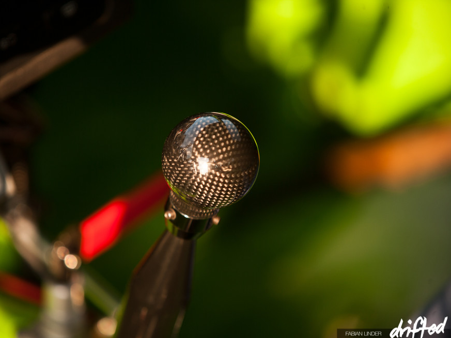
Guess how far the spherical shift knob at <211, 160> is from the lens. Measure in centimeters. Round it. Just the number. 34
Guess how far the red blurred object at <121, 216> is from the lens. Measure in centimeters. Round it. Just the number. 55
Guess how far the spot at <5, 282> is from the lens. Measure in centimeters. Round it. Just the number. 68
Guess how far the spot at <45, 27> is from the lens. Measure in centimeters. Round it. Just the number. 45
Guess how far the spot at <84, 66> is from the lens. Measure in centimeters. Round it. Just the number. 66
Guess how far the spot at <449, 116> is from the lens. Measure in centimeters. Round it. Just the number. 48
